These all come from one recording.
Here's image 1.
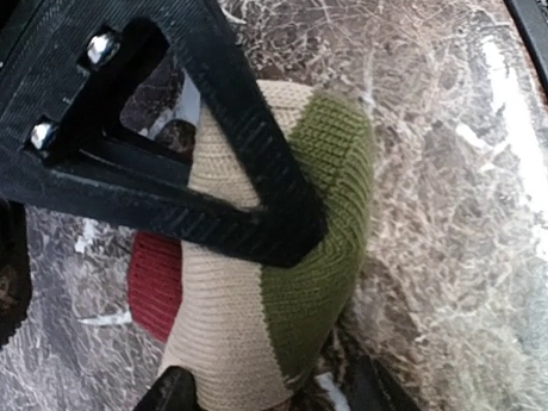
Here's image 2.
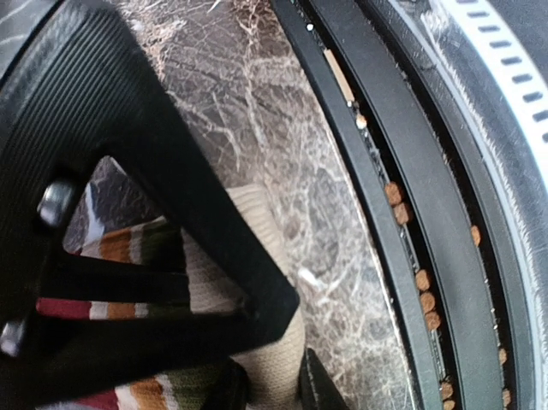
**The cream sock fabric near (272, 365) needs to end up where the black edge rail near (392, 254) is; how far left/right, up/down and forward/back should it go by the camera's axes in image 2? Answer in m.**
Right 0.044 m, up 0.027 m, forward 0.026 m.

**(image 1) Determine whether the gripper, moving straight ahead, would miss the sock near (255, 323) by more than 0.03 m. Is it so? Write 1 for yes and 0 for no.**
0

